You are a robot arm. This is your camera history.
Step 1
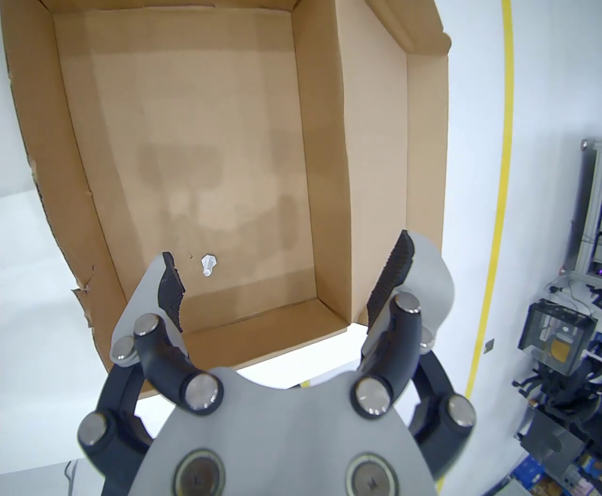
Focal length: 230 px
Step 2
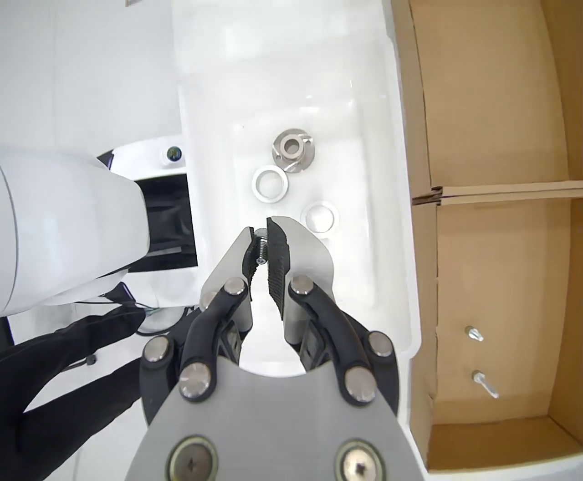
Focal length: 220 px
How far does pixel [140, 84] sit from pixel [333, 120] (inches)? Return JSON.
{"answer_in": 50.3}

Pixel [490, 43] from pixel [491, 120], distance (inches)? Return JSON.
{"answer_in": 3.8}

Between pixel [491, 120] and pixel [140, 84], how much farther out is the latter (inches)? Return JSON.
{"answer_in": 33.0}

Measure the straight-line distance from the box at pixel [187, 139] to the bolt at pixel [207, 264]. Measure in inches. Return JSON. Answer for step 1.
{"answer_in": 4.7}

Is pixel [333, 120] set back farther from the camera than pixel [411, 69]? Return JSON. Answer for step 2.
{"answer": true}

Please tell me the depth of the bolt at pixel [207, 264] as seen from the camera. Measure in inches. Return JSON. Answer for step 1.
{"answer_in": 9.1}

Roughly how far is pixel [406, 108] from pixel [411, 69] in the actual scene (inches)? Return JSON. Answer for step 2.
{"answer_in": 1.6}

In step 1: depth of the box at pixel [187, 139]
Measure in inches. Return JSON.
{"answer_in": 8.1}

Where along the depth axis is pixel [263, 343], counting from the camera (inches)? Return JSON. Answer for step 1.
{"answer_in": 8.9}

